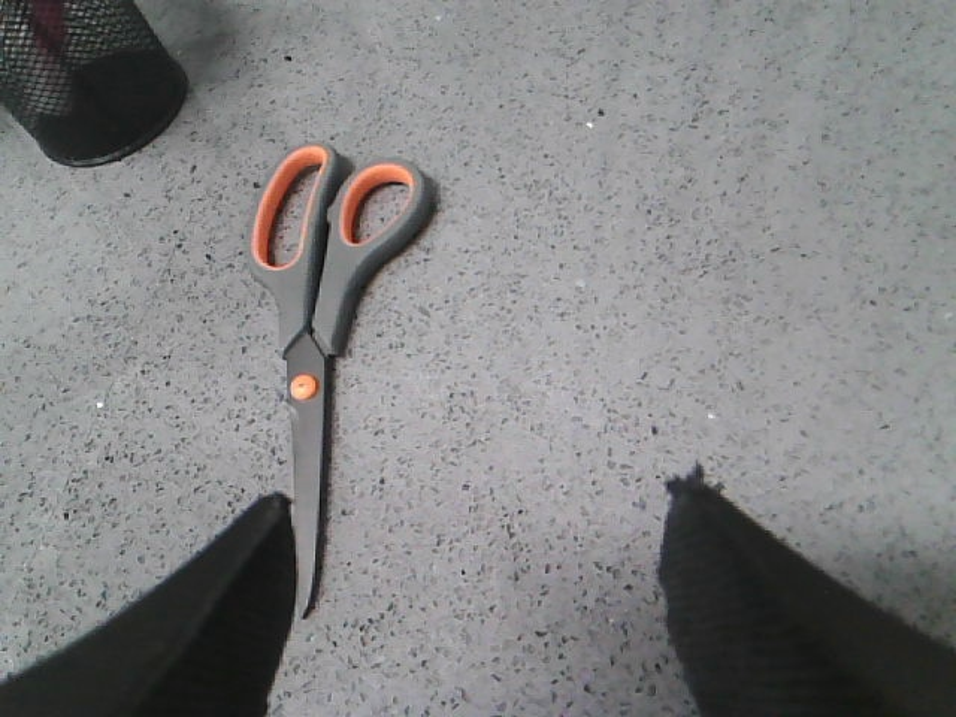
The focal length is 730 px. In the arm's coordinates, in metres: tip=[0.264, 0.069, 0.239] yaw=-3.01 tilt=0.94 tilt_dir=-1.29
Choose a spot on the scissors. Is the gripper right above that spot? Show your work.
Scissors: at (317, 287)
Going straight down, the gripper lands at: (574, 662)
Error right in the image ≈ -0.088 m
Error up in the image ≈ 0.143 m
Image right, in the arm's axes = (cos(yaw), sin(yaw)) = (cos(-3.01), sin(-3.01)) = (-0.991, -0.131)
Image up, in the arm's axes = (-sin(yaw), cos(yaw)) = (0.131, -0.991)
Move = error right * image right + error up * image up = -0.088 * (-0.991, -0.131) + 0.143 * (0.131, -0.991) = (0.106, -0.130) m
Goal = tip + move = (0.264, 0.069) + (0.106, -0.130) = (0.370, -0.061) m
Length of the move = sqrt(0.106^2 + (-0.130)^2) = 0.168 m
Lined up (within 0.02 m)? 0.168 >= 0.02, so no
